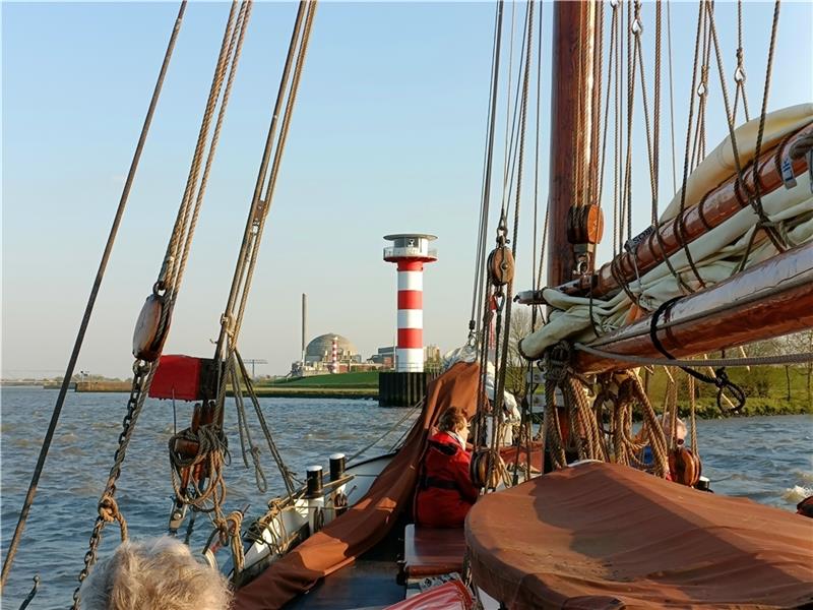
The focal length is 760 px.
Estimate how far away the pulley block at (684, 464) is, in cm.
491.4
